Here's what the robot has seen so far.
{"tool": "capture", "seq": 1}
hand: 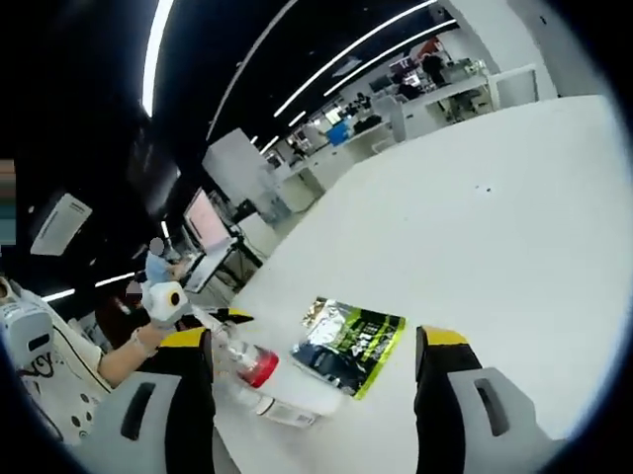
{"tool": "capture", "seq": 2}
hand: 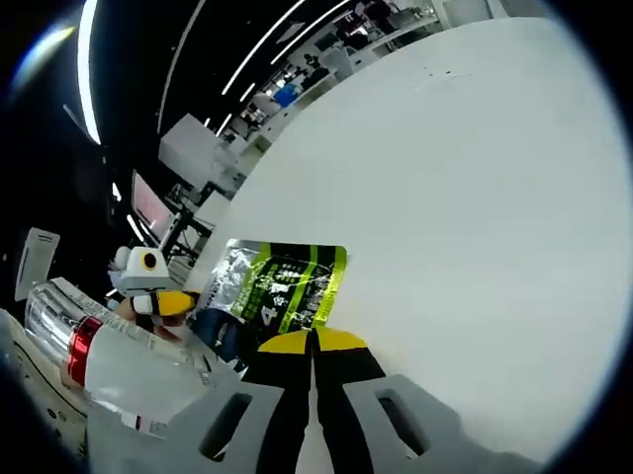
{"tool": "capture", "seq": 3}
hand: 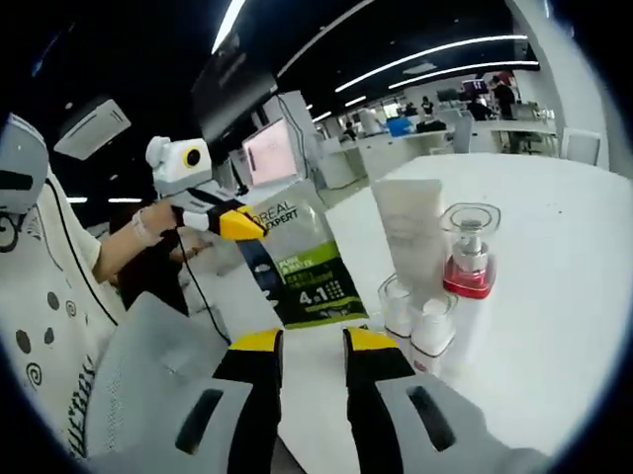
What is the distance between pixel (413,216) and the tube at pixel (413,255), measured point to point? 32 mm.
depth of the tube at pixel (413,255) 144 mm.
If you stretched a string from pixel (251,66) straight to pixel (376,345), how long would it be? 734 mm.
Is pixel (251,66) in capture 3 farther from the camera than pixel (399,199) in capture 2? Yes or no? Yes.
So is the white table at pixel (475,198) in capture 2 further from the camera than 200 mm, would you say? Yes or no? No.
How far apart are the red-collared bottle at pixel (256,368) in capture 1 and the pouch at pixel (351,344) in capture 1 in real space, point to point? 156 mm.
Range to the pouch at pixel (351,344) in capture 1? 254 mm.
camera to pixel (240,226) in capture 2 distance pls 388 mm.
